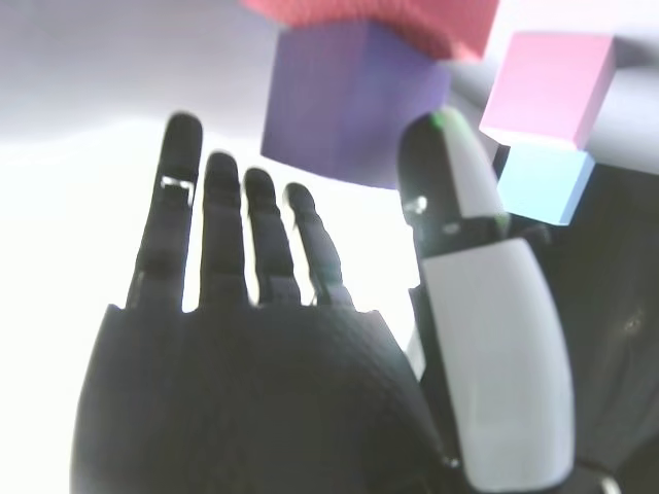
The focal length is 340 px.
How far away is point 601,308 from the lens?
690 millimetres

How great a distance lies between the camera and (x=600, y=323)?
69.3cm

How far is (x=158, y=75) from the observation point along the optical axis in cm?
25.1

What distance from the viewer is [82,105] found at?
0.226 meters

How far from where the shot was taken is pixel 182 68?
0.852 ft
